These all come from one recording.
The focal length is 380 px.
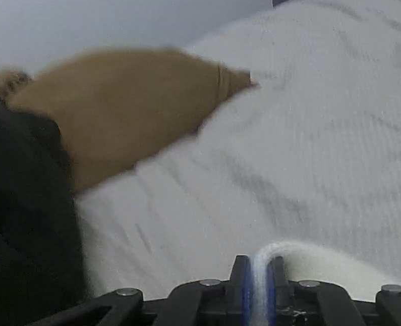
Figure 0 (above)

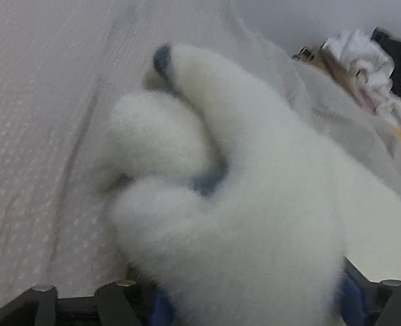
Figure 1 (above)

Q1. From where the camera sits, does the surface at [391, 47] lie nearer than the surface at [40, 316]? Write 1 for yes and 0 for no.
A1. 0

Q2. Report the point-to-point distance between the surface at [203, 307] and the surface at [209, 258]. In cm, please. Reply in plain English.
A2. The actual distance between the surface at [203, 307] and the surface at [209, 258] is close to 1.6 centimeters.

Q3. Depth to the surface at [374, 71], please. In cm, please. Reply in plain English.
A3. The image puts the surface at [374, 71] at a depth of 85.2 centimeters.

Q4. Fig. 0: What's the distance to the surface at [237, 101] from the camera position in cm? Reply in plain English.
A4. The distance between the lens and the surface at [237, 101] is 37.5 centimeters.

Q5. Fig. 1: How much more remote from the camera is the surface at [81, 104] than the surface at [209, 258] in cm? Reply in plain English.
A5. Seen from the camera, the surface at [81, 104] lies further off than the surface at [209, 258] by about 10.8 centimeters.

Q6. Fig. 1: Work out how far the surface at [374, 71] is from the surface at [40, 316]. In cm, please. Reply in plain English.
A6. The real-world distance between the surface at [374, 71] and the surface at [40, 316] is approximately 93.9 centimeters.

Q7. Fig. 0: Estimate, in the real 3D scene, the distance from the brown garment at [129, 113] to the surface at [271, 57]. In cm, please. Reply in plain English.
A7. The 3D distance between the brown garment at [129, 113] and the surface at [271, 57] comes to 19.4 centimeters.

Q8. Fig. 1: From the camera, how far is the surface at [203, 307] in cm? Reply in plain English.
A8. The camera sees the surface at [203, 307] at a depth of 10.8 centimeters.

